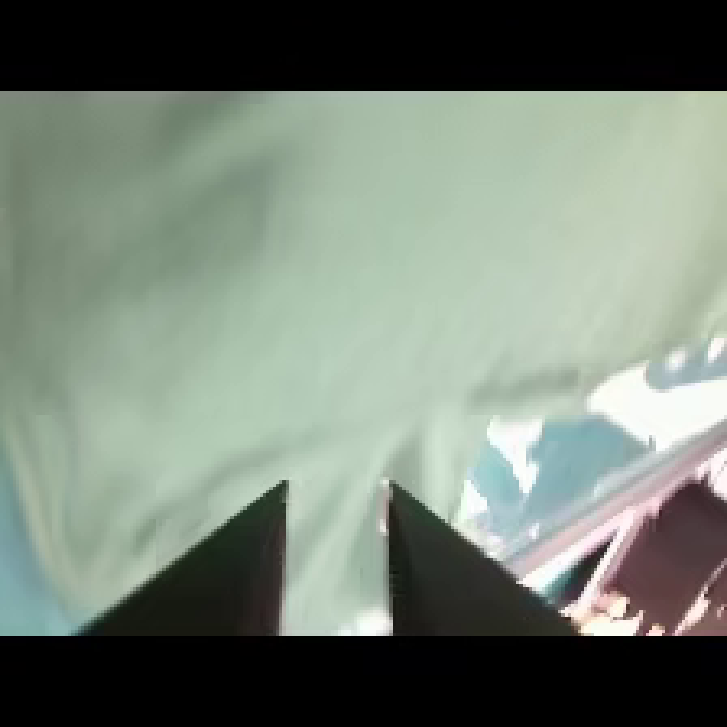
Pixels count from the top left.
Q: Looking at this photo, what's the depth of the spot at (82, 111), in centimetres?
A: 17.9 centimetres
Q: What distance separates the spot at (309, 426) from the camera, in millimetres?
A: 303 millimetres
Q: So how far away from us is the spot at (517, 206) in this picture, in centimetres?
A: 30.7 centimetres
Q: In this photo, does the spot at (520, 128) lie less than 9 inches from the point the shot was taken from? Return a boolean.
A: false
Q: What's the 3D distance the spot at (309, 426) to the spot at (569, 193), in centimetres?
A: 14.7 centimetres
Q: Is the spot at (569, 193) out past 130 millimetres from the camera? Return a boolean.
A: true
